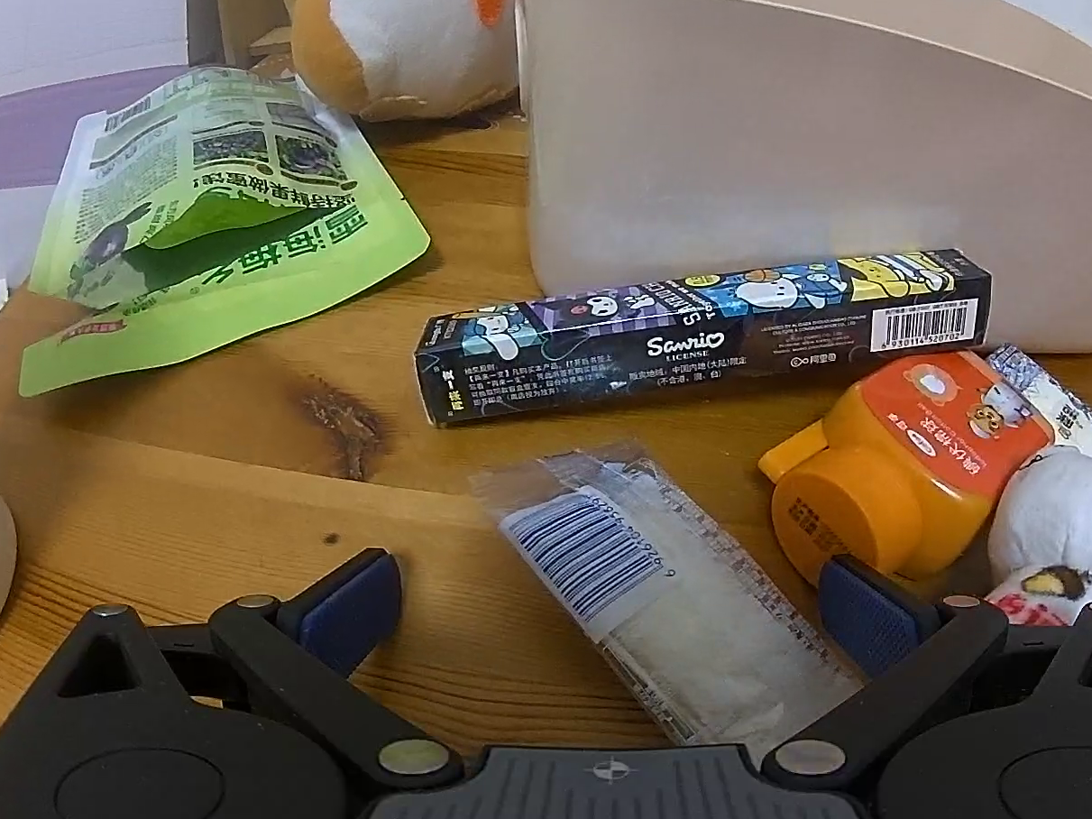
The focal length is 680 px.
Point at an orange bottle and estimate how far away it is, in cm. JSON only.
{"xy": [902, 479], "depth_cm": 14.8}
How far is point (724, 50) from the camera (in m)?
0.14
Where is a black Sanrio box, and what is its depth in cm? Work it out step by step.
Pixel: (703, 344)
Endpoints: (695, 275), (712, 382)
Apparent span = sqrt((712 - 695)^2 + (382 - 275)^2) = 108 px
Real span: about 3.0 cm
Depth = focal length * real span / apparent span = 680 * 3.0 / 108 = 18.9 cm
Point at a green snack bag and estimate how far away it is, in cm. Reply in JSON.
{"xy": [199, 244], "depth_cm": 22.5}
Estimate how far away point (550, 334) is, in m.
0.17
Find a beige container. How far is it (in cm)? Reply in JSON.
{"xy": [812, 154], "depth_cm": 15.8}
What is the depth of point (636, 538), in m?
0.15
